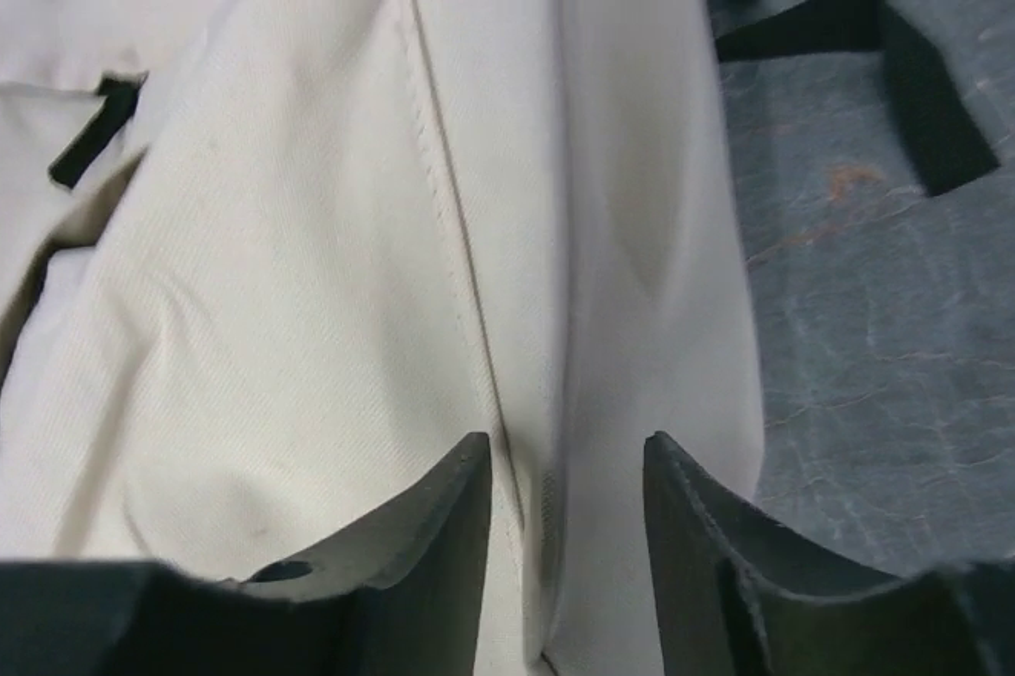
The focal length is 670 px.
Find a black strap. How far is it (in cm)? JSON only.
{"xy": [120, 91], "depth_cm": 26.7}
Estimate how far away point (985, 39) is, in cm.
22.4
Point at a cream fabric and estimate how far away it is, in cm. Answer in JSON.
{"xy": [417, 256], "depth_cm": 14.2}
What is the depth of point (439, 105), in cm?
13.2
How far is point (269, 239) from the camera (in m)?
0.14
